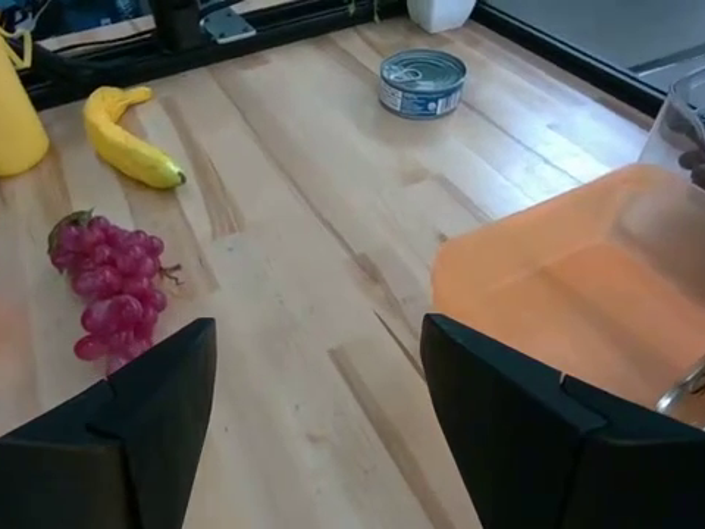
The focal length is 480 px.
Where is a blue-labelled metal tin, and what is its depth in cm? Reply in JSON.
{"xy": [422, 72], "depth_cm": 48.0}
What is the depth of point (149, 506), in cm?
6.6
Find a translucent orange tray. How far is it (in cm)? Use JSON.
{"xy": [604, 279], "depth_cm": 33.5}
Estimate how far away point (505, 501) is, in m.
0.077
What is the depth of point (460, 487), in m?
0.253
